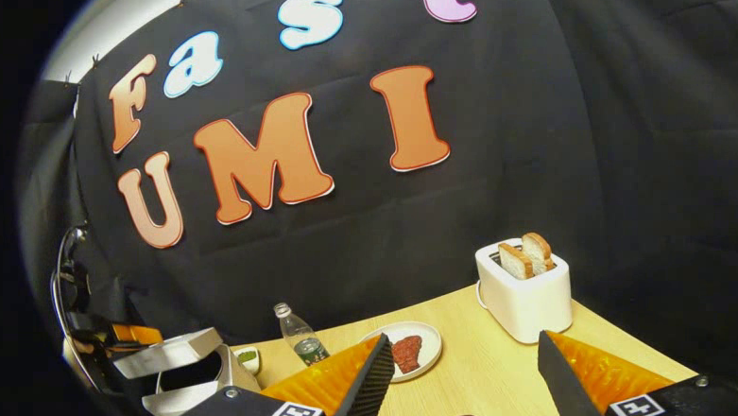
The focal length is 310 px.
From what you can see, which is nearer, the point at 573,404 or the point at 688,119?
the point at 573,404

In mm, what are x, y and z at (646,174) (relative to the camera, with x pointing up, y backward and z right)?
(100, -519, 695)

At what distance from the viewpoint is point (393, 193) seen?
2.566 ft

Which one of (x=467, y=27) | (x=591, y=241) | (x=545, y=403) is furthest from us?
(x=591, y=241)

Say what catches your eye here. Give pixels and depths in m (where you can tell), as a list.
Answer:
- cooker (174, 372)
- worktop (504, 415): 0.313 m
- plate (430, 348): 0.551 m
- toaster (524, 296): 0.412 m
- bottle (300, 336): 0.517 m

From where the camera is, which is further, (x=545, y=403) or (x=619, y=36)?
(x=619, y=36)

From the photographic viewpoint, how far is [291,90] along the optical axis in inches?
28.55

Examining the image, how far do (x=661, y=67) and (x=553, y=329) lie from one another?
726 millimetres

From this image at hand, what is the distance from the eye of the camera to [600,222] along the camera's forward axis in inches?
29.48

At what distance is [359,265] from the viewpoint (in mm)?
821

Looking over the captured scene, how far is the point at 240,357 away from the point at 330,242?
0.49m

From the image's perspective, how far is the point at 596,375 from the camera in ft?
0.24

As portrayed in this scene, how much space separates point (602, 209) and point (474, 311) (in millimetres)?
553

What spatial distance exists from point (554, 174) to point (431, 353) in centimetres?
66.5

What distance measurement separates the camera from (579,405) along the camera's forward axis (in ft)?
0.20

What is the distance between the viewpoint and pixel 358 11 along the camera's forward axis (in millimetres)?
680

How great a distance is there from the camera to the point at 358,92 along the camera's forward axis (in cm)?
72.8

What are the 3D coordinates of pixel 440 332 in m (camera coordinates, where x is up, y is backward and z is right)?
(-0.313, -0.602, 0.143)
